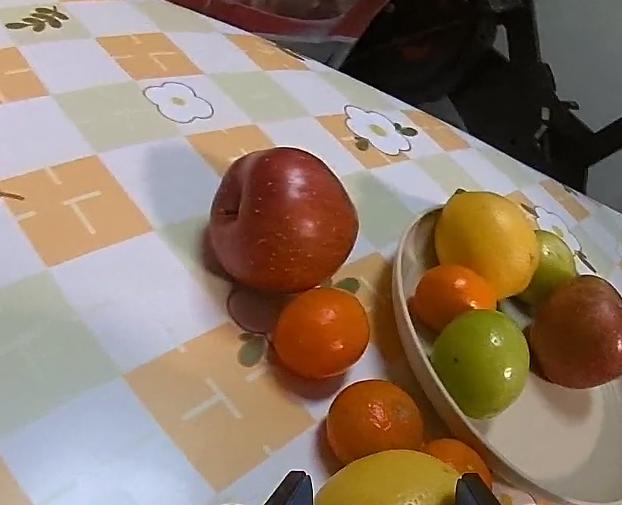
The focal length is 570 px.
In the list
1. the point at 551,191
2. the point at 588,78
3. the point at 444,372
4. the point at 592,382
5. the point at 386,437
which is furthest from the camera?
the point at 588,78

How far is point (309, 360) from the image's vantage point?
0.215 m

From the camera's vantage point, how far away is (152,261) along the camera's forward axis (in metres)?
0.236

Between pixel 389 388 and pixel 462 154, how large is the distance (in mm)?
304

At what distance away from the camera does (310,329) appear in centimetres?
21.5

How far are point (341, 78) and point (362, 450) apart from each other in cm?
33.6

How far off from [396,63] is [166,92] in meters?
1.160

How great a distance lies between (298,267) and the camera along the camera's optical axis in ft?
0.716

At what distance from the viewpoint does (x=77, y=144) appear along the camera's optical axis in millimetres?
262

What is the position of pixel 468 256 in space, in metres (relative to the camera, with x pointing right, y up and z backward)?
(0.080, -0.001, -0.284)

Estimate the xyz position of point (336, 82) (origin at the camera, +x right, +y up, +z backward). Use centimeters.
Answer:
(1.7, 13.7, -43.9)

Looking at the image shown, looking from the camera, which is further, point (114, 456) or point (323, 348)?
point (323, 348)

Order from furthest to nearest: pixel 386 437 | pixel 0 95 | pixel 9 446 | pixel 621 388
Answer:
pixel 621 388, pixel 0 95, pixel 386 437, pixel 9 446

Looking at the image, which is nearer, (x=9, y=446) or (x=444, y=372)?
(x=9, y=446)

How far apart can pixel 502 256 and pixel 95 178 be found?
0.669 feet

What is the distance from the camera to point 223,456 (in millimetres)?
191

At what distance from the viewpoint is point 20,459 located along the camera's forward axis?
0.513ft

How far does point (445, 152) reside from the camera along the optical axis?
0.447m

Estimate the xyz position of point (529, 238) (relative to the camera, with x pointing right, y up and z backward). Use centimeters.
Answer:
(11.6, 1.0, -28.9)

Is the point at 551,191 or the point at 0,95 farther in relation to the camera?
the point at 551,191

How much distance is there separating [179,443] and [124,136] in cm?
16.6

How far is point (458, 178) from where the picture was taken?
425mm

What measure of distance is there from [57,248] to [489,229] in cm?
20.6
